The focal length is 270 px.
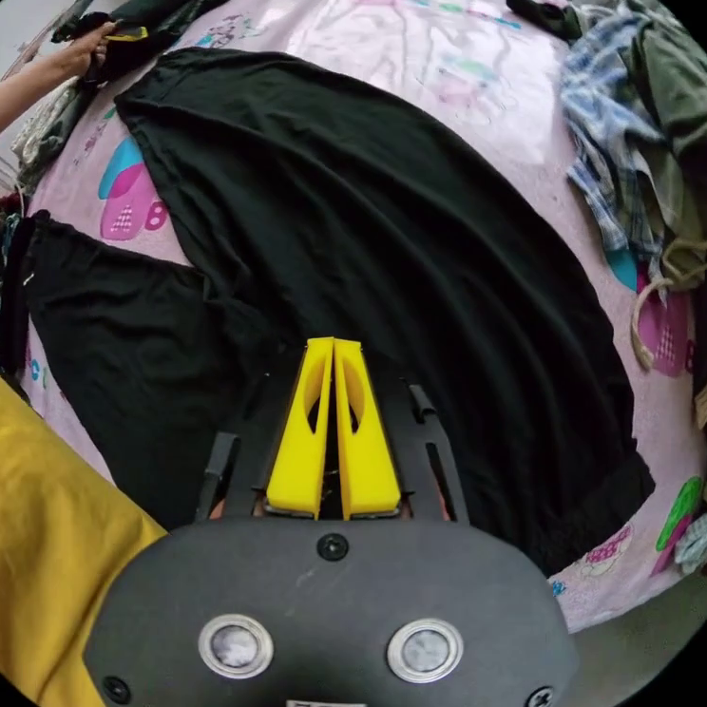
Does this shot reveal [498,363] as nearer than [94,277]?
Yes

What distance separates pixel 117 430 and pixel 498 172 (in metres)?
0.406

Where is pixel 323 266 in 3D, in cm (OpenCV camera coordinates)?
(-1.9, -5.8, 17.0)

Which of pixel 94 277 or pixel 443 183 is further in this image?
pixel 94 277

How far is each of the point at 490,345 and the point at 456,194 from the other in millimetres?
105

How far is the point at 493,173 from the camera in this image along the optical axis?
0.491 ft

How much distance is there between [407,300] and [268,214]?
0.118m

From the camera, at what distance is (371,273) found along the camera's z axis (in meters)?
0.167

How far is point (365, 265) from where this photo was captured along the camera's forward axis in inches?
6.59

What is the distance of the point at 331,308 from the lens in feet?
0.554

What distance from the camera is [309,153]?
16.8 cm

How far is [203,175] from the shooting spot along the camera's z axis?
180 mm

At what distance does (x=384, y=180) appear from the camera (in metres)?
0.162

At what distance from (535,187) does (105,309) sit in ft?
1.387

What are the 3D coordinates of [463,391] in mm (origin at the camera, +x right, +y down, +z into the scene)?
(70, 25, 163)

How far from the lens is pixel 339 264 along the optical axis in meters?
0.169

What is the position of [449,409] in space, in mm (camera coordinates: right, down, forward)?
(61, 36, 164)

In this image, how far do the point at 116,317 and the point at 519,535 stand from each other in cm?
40.7

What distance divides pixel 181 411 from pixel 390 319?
0.569 feet

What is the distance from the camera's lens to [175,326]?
0.179m
